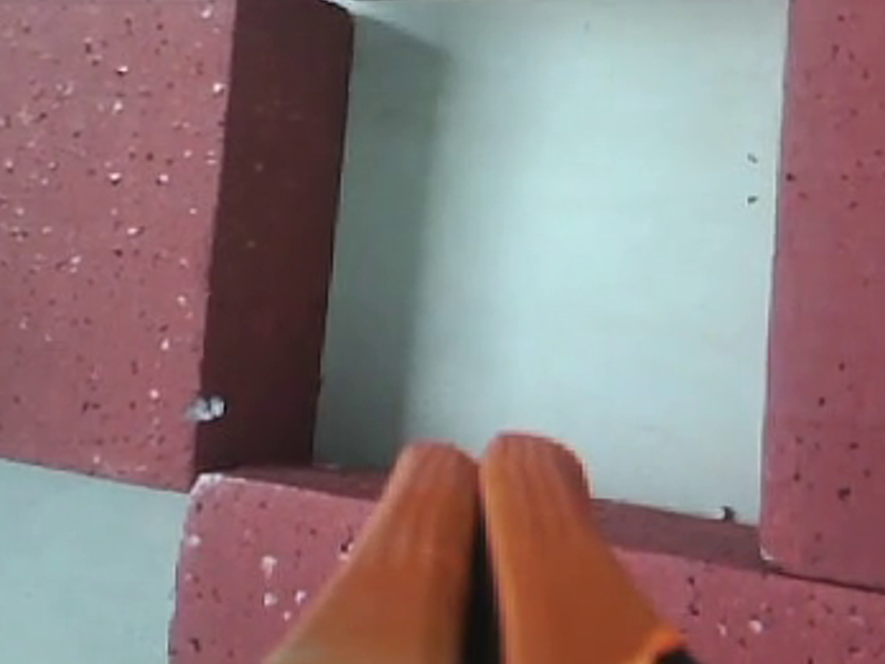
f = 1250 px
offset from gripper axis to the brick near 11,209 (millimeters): left by 114, down by 37
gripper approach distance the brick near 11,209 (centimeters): 18.8
